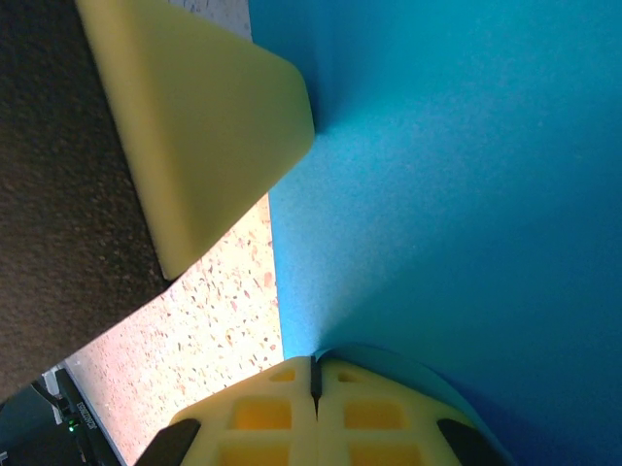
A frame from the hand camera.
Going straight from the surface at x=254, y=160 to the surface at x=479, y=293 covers 0.041 meters.
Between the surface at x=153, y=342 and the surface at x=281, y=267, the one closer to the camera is the surface at x=281, y=267.
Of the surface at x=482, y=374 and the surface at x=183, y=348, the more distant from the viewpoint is the surface at x=183, y=348.
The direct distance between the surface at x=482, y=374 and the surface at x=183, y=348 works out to 0.130 meters.
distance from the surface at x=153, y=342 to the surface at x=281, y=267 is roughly 0.124 meters
